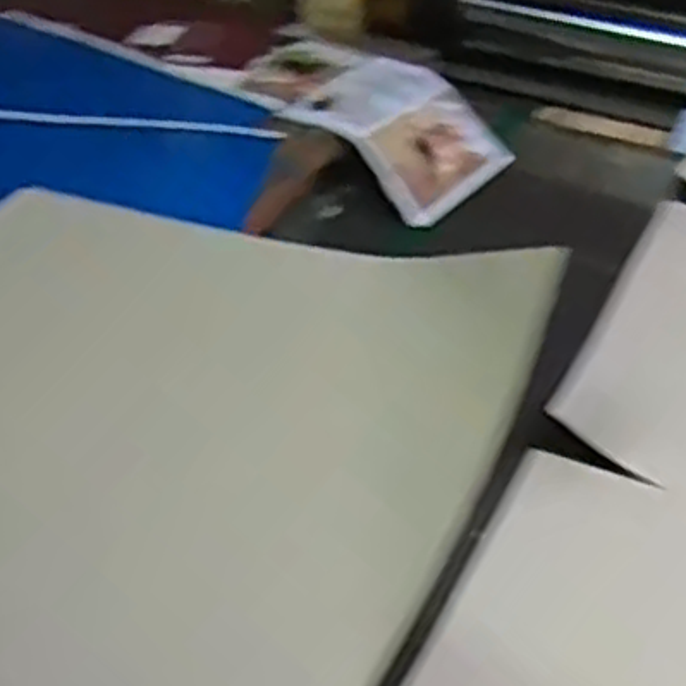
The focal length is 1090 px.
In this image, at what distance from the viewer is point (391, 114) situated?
121.0 centimetres

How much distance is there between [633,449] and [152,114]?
2.311 feet

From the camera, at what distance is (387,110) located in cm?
121.5

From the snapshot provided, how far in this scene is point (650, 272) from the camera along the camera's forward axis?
1070 mm

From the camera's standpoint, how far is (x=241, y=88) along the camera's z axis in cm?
125.2

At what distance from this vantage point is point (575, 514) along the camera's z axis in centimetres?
80.3

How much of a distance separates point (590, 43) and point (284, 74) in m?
0.433

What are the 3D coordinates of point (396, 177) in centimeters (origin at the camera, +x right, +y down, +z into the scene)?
(5.9, -17.7, 116.5)

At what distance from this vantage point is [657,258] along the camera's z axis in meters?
1.086

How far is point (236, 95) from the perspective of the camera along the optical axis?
4.047ft

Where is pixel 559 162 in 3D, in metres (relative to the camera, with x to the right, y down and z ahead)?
(0.256, -0.213, 1.260)

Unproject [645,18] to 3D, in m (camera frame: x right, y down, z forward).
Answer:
(0.405, -0.435, 1.412)

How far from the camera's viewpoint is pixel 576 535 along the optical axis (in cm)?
79.0

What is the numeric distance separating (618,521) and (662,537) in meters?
0.034

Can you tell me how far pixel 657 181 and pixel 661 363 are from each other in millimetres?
367

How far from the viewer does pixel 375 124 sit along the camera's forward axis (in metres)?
1.199

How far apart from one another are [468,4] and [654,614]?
0.940 metres
